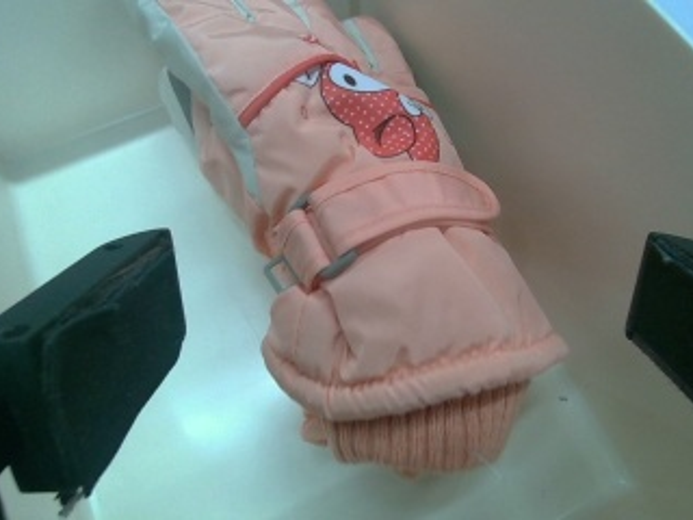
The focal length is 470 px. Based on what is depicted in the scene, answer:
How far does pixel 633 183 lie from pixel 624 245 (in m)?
0.020

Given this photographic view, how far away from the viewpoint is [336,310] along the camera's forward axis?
0.416 ft

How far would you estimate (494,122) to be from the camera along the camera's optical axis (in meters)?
0.177

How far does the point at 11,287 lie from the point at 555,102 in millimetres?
234

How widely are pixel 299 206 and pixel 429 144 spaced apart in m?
0.049

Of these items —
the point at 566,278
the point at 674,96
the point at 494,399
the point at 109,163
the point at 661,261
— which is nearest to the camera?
the point at 661,261

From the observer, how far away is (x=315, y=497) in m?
0.190

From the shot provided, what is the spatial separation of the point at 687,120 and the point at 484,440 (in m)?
0.096

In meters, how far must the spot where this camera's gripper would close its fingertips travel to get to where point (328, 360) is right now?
0.037

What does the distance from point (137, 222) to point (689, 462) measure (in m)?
0.254

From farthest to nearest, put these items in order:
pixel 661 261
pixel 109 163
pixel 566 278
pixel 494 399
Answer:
pixel 109 163 > pixel 566 278 > pixel 494 399 > pixel 661 261

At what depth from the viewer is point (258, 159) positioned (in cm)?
14.3

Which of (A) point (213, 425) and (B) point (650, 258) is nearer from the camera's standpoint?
(B) point (650, 258)

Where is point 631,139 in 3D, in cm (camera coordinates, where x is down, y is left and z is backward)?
(-3.2, -7.6, -12.0)

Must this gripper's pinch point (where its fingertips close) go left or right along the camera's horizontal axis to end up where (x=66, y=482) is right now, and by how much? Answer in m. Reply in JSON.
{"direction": "left", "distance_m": 0.053}

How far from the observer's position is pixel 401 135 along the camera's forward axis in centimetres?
15.2

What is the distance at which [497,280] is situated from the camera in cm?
13.6

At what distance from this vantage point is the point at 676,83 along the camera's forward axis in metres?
0.101

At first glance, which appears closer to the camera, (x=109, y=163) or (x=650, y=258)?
(x=650, y=258)

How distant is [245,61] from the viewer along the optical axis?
0.148 metres

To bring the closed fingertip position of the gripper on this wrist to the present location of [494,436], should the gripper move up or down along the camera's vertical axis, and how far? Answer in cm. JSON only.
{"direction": "down", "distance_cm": 4.9}

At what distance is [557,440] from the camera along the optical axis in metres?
0.195

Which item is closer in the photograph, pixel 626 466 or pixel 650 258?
pixel 650 258

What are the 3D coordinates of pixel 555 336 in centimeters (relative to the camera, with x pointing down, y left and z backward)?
(2.4, -6.6, -14.5)

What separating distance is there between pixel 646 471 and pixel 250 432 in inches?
6.35

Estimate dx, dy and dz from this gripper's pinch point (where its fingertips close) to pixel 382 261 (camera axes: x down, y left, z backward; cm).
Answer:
(-0.2, 0.7, -1.6)

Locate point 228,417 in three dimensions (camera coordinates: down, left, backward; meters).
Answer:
(0.067, 0.050, -0.203)
